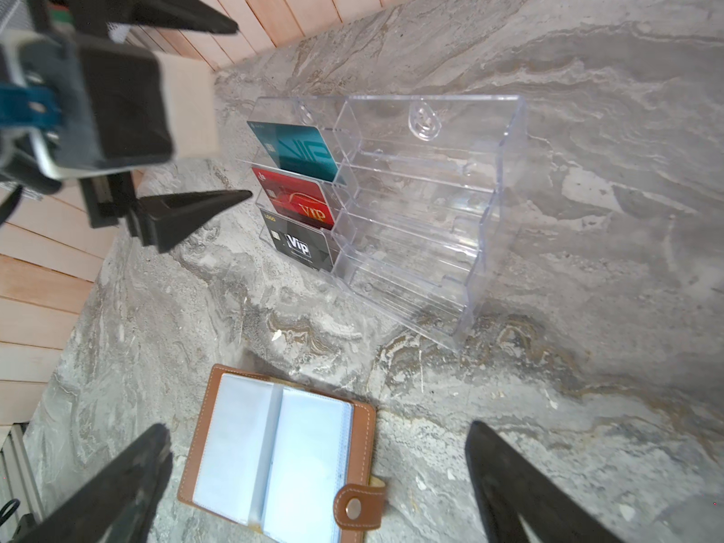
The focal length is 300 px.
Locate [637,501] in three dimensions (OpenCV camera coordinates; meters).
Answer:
(0.125, 0.099, 0.164)

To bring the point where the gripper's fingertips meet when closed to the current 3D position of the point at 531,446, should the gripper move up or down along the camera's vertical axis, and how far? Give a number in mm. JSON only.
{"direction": "down", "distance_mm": 41}

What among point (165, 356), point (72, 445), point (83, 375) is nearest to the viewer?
point (165, 356)

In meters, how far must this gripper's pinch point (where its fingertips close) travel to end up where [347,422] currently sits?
0.137

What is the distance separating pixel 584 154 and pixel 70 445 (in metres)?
0.653

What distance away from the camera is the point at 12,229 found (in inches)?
17.33

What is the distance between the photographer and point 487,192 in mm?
238

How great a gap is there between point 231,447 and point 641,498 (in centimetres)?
24.4

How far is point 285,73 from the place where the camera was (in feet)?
1.377

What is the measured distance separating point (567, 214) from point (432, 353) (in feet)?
0.390

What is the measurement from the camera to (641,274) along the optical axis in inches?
7.46

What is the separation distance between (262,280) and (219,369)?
9.2cm

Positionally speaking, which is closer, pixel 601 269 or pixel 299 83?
pixel 601 269

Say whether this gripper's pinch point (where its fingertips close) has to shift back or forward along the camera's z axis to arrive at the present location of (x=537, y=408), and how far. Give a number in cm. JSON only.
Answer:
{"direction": "forward", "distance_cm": 9.4}

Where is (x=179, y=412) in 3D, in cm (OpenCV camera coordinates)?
(-19.8, 14.4, 30.4)

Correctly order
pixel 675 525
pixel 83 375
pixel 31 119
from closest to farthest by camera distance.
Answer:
pixel 31 119 < pixel 675 525 < pixel 83 375

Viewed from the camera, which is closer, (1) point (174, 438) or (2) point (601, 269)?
(2) point (601, 269)

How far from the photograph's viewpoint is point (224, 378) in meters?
0.258

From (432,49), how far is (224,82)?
0.382 metres

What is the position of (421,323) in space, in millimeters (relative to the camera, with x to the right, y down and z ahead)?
(41, 35, 228)

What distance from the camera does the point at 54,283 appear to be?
1.643 ft

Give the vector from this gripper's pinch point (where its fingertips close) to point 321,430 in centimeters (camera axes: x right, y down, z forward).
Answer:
(-1.6, 6.1, 13.1)

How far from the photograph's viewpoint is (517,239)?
0.220 meters

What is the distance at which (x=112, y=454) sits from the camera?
33.1 cm

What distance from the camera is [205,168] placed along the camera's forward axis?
0.440m

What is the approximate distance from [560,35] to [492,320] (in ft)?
0.702

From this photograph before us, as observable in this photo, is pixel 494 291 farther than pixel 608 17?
No
